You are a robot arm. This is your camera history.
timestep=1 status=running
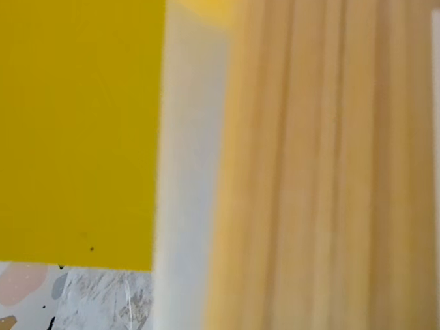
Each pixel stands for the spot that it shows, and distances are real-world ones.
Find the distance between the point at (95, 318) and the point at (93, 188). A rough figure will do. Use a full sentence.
A straight line from the point at (95, 318) to the point at (93, 188) would be 0.41 m long.

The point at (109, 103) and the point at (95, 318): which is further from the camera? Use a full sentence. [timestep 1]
Checking the point at (109, 103) against the point at (95, 318), the farther from the camera turns out to be the point at (95, 318).

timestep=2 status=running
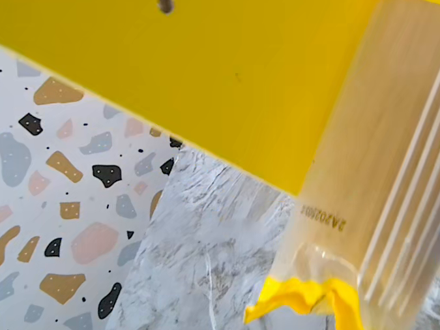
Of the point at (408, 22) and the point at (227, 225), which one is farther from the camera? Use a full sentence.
Between the point at (408, 22) and the point at (227, 225), the one that lies farther from the camera is the point at (227, 225).

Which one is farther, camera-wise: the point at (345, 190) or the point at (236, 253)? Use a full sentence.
Between the point at (345, 190) and the point at (236, 253), the greater distance from the camera belongs to the point at (236, 253).

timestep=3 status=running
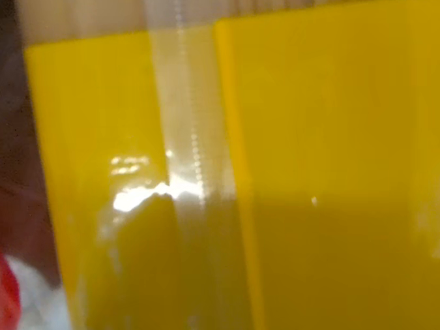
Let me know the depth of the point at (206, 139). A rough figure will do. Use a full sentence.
The point at (206, 139) has a depth from the camera of 0.07 m.

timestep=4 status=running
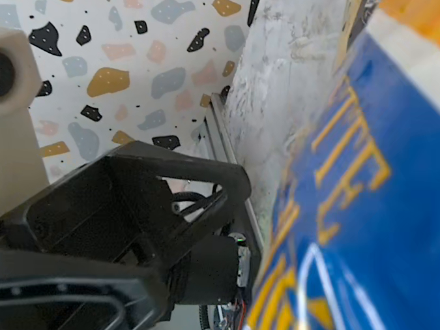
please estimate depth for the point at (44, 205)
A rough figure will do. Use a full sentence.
The distance from the camera to the point at (44, 205) is 0.22 m.

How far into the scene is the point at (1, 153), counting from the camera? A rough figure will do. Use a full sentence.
The image puts the point at (1, 153) at a depth of 0.22 m.

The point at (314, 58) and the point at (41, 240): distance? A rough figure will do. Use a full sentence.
Taking depth into account, the point at (314, 58) and the point at (41, 240) are 0.27 m apart.

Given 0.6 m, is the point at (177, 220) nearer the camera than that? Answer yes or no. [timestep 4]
Yes

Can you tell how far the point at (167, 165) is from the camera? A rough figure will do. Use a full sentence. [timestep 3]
The point at (167, 165) appears at a camera distance of 0.07 m.

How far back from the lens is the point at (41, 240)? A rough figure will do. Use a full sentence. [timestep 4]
The point at (41, 240) has a depth from the camera of 0.22 m.

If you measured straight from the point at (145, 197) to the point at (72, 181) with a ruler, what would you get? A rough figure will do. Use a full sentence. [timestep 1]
In the real scene, the point at (145, 197) and the point at (72, 181) are separated by 0.03 m, point to point.

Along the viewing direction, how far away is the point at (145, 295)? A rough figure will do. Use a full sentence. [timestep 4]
Looking through the camera, the point at (145, 295) is about 0.16 m away.

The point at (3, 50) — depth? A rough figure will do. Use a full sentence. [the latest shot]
From the lens, the point at (3, 50) is about 0.20 m away.

